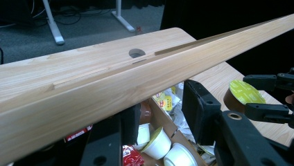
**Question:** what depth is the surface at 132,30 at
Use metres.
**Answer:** It's roughly 1.742 m from the lens.

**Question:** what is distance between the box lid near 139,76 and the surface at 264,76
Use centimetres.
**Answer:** That's roughly 23.5 cm.

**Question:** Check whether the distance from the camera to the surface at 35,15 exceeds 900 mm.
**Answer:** Yes.

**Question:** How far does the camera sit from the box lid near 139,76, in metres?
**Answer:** I'd say 0.062 m.

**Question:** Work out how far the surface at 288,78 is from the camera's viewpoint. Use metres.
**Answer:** That's 0.201 m.

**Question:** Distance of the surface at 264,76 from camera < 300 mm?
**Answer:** Yes.

